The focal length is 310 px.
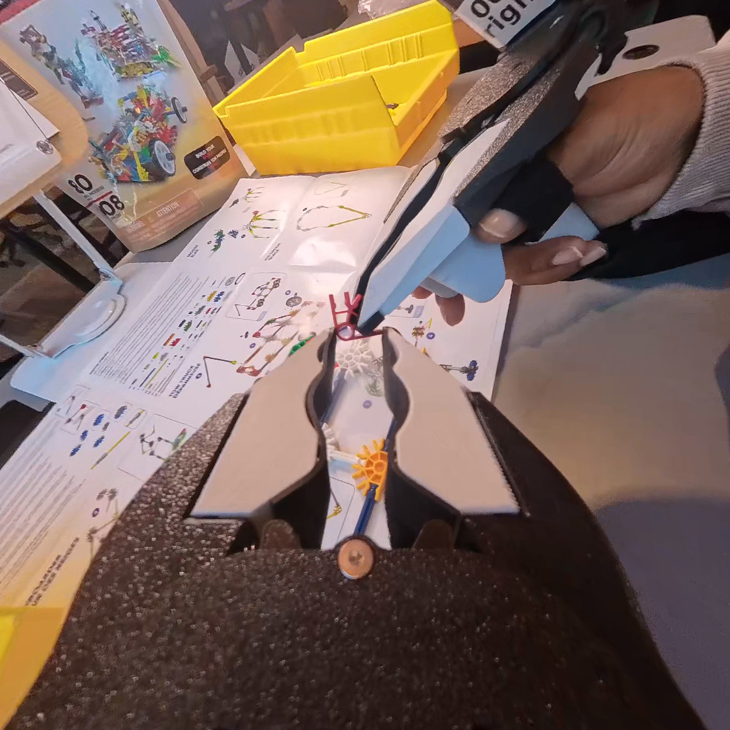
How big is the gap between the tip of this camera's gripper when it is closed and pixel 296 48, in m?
1.007

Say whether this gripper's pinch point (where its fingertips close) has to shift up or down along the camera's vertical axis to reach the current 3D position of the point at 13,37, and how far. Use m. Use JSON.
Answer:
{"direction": "up", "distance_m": 0.340}

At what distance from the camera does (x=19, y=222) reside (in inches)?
83.01

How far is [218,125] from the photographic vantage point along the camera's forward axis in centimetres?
45.6

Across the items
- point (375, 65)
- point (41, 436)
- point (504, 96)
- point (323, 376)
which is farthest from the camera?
point (375, 65)

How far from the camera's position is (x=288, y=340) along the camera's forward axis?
289 millimetres

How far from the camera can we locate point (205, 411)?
0.882 feet

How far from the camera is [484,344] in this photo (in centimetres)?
22.5

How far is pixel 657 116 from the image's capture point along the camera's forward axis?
0.131 metres

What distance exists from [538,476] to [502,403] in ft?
0.449

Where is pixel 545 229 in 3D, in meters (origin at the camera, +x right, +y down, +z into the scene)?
(0.078, -0.059, 0.133)

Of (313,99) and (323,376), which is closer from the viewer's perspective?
(323,376)

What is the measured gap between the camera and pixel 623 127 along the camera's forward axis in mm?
131

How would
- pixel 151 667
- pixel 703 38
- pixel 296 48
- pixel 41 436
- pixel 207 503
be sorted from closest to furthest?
pixel 151 667, pixel 207 503, pixel 41 436, pixel 703 38, pixel 296 48

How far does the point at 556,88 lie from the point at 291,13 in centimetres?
100.6

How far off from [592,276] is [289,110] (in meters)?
0.406

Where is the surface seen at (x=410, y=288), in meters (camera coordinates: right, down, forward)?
(0.021, -0.034, 0.137)

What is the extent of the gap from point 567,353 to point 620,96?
131mm

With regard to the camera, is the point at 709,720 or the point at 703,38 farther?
the point at 703,38

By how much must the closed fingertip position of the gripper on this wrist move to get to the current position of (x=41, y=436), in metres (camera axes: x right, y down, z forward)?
(-0.332, 0.088, 0.162)

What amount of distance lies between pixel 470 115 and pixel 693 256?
0.185 m

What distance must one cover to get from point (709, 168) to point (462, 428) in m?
0.181

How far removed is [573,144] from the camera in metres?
0.131

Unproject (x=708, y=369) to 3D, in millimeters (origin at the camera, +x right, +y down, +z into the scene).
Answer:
(194, 3, 173)

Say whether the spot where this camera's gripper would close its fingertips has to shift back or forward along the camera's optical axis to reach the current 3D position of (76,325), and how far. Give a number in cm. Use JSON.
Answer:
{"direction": "forward", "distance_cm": 26.0}

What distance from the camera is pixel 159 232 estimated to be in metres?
0.480

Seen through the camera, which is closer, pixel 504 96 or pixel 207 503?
pixel 207 503
